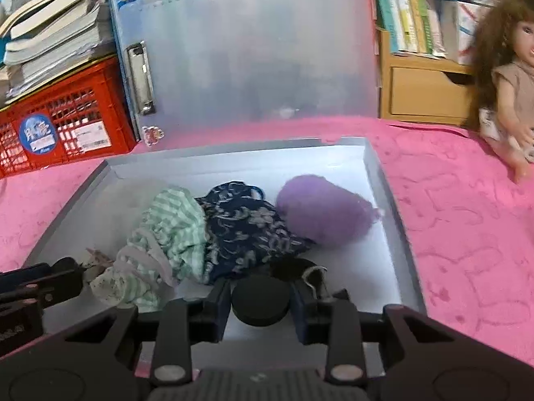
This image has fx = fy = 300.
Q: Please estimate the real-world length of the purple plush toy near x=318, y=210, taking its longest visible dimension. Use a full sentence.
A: At its longest, the purple plush toy near x=318, y=210 measures roughly 2.8in.
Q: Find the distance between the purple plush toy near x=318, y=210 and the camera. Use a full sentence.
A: The purple plush toy near x=318, y=210 is at a depth of 8.0in.
